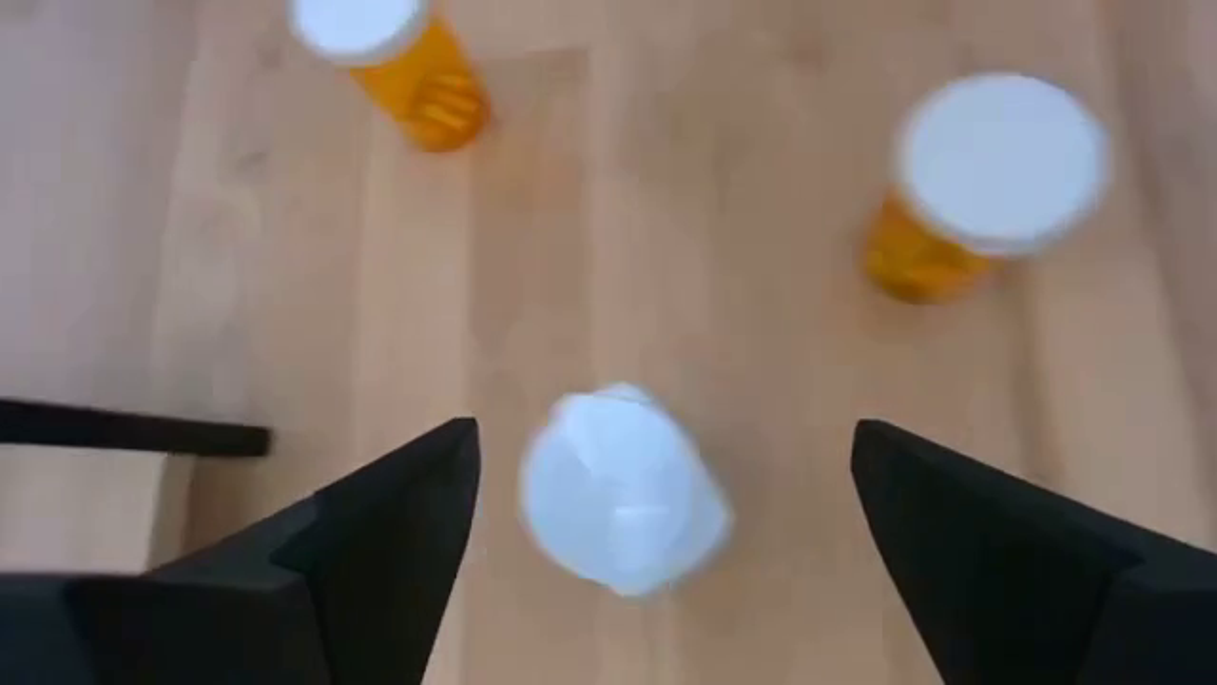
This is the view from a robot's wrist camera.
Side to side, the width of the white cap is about 4.4 centimetres.
